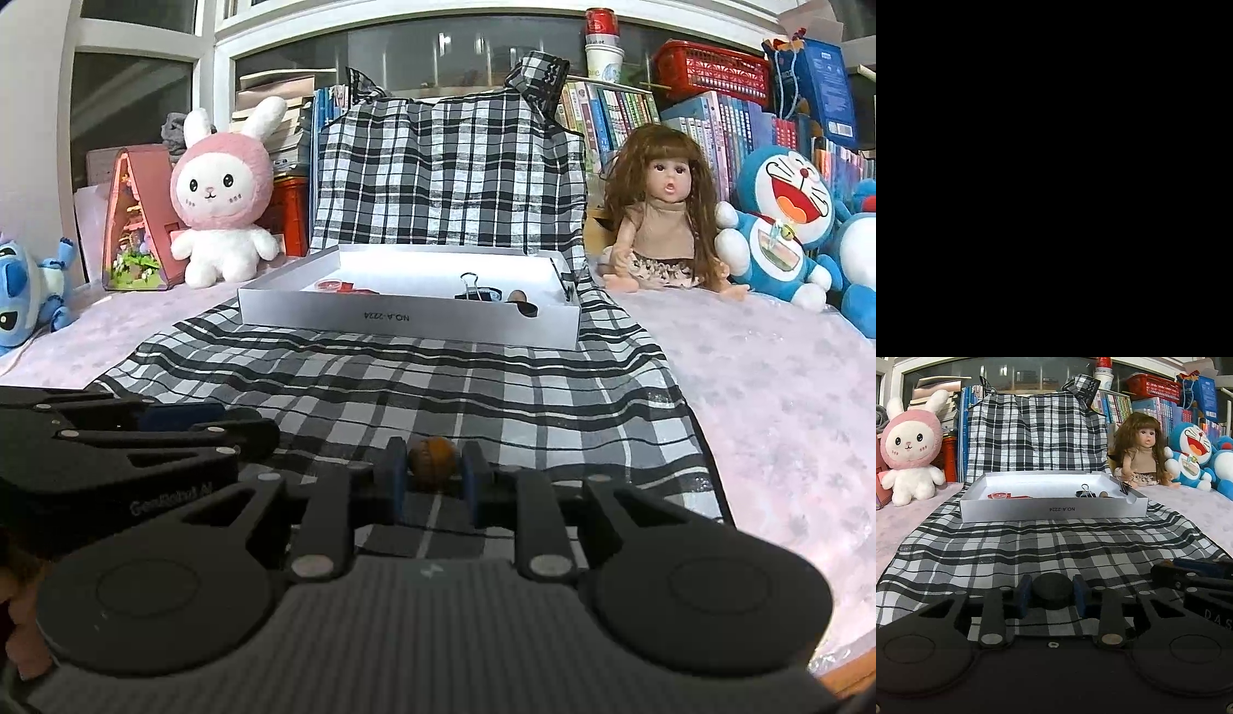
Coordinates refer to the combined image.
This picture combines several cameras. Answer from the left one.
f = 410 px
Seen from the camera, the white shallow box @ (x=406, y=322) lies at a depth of 321 mm.
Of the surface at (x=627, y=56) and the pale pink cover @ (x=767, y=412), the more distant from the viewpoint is the surface at (x=627, y=56).
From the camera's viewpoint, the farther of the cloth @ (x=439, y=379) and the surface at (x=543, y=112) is the surface at (x=543, y=112).
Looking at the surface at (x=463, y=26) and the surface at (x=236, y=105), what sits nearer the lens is the surface at (x=236, y=105).
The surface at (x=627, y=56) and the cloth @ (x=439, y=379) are 891 mm apart.
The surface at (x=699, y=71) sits 452 mm from the camera.
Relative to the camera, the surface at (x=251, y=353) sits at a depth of 306 mm.
